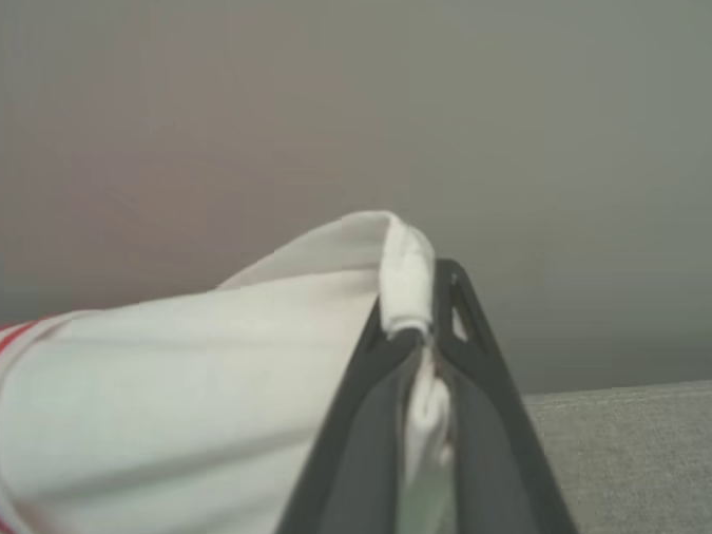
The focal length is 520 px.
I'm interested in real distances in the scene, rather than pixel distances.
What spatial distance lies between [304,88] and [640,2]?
168 millimetres

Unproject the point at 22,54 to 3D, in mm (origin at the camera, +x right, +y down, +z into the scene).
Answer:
(-172, -110, 272)

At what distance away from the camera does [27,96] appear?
0.29m

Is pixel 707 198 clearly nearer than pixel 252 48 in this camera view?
No

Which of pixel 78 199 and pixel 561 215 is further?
pixel 78 199

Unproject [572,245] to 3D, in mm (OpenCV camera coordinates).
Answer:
(140, -14, 323)

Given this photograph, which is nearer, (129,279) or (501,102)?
(501,102)

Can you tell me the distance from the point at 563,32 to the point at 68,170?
0.29 meters

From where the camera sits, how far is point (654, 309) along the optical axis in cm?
35.8

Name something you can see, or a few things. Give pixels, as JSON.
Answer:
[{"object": "garment", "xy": [156, 395]}]

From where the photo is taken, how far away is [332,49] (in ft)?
0.82

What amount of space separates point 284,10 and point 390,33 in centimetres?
5.1

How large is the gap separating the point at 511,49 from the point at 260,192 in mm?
168

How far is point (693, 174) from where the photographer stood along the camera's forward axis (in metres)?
0.28

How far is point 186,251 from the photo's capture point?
36.4 centimetres

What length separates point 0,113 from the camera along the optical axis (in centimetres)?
30.2

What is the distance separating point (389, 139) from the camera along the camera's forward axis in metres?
0.28

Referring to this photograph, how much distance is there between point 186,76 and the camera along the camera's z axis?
270 millimetres
